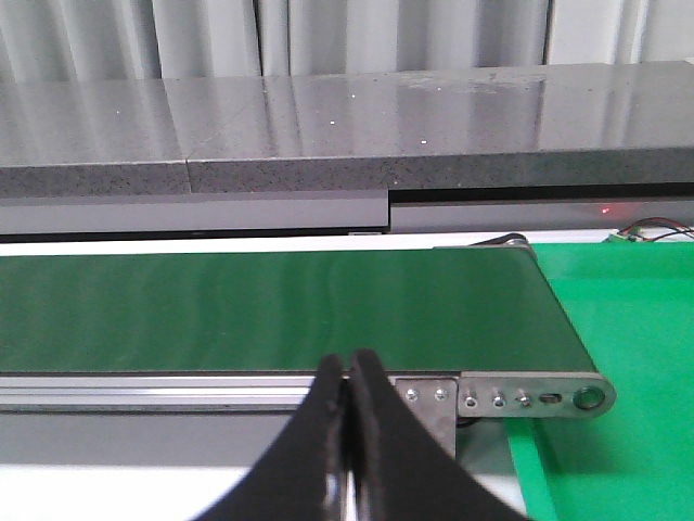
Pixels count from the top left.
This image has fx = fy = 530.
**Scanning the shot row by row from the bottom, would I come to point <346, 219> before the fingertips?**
No

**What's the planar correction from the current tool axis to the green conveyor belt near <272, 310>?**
Left by 5.0 centimeters; down by 9.2 centimeters

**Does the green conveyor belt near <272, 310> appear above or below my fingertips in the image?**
Above

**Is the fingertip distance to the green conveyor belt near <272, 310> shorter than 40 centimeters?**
Yes

